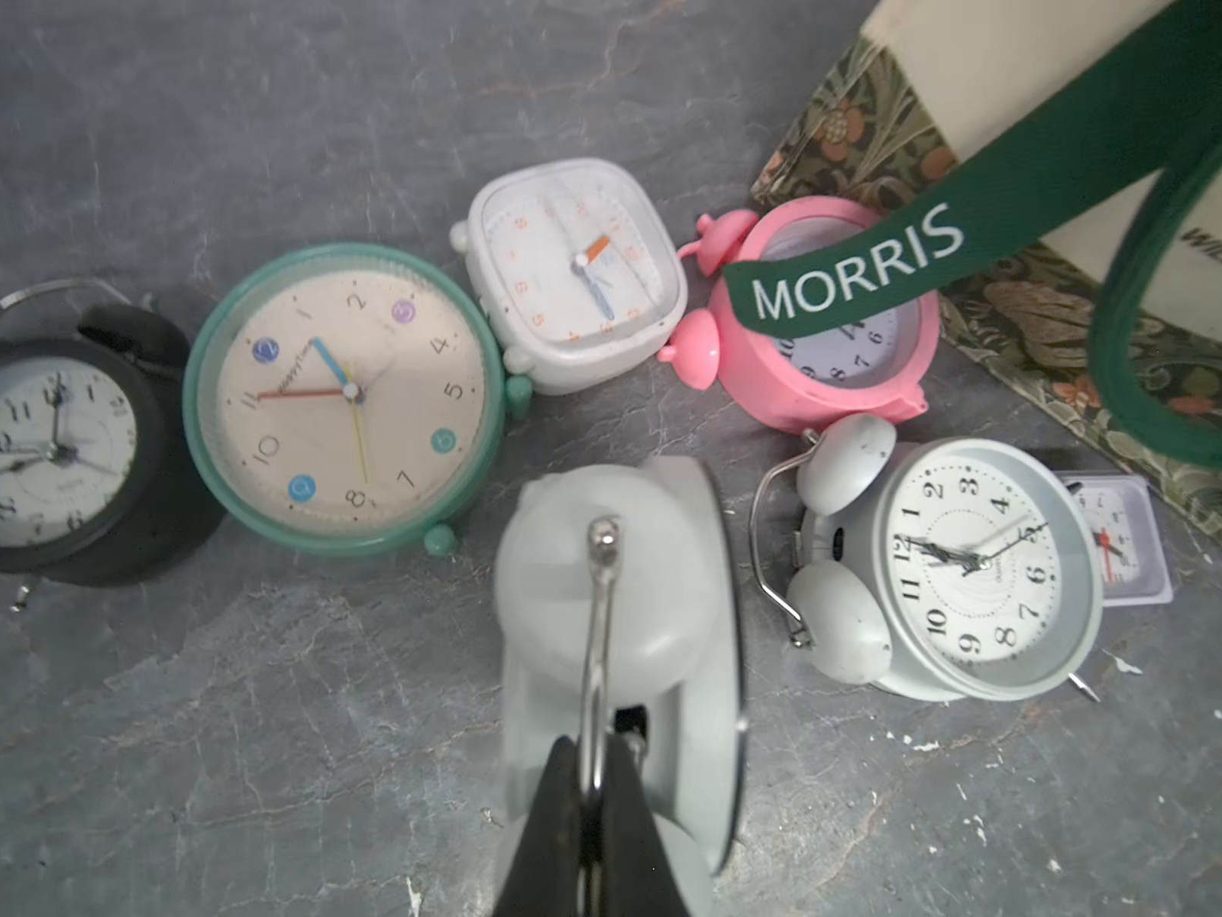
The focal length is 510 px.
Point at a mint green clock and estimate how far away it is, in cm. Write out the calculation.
Position in the image: (349, 393)
Endpoints: (275, 541), (420, 259)
Size in pixels = sqrt((420 - 275)^2 + (541 - 259)^2) = 317 px
True size: about 12.3 cm
Depth = focal length * true size / size in pixels = 510 * 12.3 / 317 = 19.8 cm
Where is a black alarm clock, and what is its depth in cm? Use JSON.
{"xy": [49, 482], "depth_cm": 18.8}
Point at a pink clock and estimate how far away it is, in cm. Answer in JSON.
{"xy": [822, 377], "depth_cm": 25.0}
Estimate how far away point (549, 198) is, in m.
0.238
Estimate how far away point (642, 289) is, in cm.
23.7
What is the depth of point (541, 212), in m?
0.237
